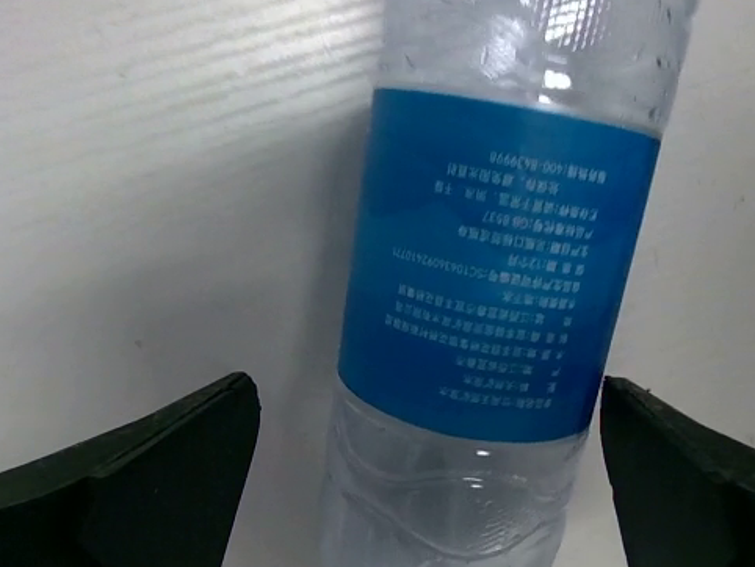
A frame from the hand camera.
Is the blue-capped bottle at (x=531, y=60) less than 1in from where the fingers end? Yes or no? no
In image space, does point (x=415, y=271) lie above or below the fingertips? above
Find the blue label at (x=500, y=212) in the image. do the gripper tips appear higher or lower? lower
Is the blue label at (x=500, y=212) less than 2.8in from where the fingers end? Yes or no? yes
